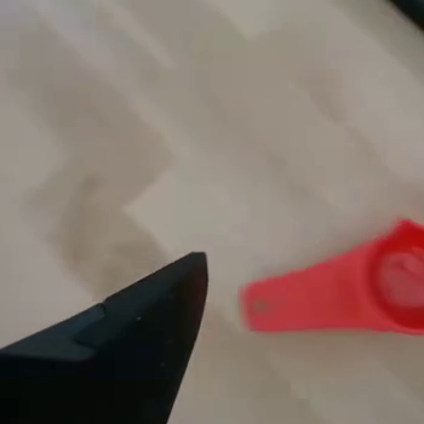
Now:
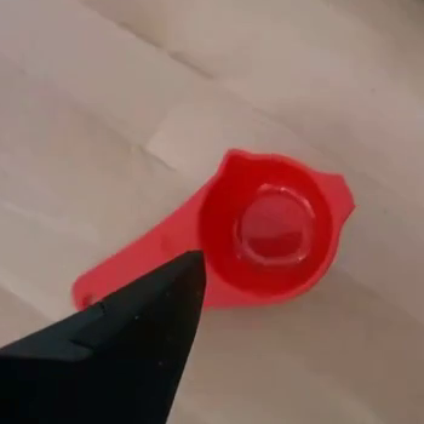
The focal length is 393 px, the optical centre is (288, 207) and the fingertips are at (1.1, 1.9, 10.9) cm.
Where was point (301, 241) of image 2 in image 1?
out of view
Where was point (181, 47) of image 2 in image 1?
[354, 124]
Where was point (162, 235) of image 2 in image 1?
[336, 269]
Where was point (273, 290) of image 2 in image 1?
[410, 325]
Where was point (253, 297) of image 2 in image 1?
[398, 327]
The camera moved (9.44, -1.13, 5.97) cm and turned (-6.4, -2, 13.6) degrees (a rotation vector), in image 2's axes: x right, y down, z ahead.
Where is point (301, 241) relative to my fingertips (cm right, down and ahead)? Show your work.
In image 1: out of view, so can't triangulate
Depth ≈ 16.9 cm
Right of the camera = (x - centre x) · depth / focal length = (301 - 288) · 16.9 / 393 = 0.6 cm
Down from the camera = (y - centre y) · depth / focal length = (241 - 207) · 16.9 / 393 = 1.5 cm
From the fingertips = (right, down, depth) - fingertips = (0.6, 1.5, 16.9) - (1.1, 1.9, 10.9) = (-0.5, -0.4, 6.0) cm
Between the fingers? no
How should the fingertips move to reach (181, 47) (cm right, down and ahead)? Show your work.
In image 1: (354, 124)
Lens distortion: small
Corrected for the turn = (354, 124) rotated by (6.4, 2, -13.6) degrees = (343, 61)
Parallax in x = 343 - 181 = 162 px
Pixels from centre = 343 - 288 = 55 px
Depth = (focal length · move right - pixels from centre · move ahead) / parallax = (393 · 9.44 - 55 · 5.97) / 162 = (3709.92 - 328.35) / 162 = 3381.57 / 162 = 20.9 cm
Right of the camera = (x - centre x) · depth / focal length = (181 - 288) · 20.9 / 393 = -5.7 cm
Down from the camera = (y - centre y) · depth / focal length = (47 - 207) · 20.9 / 393 = -8.5 cm
From the fingertips = (right, down, depth) - fingertips = (-5.7, -8.5, 20.9) - (1.1, 1.9, 10.9) = (-6.8, -10.4, 10.0) cm
Between the fingers? no
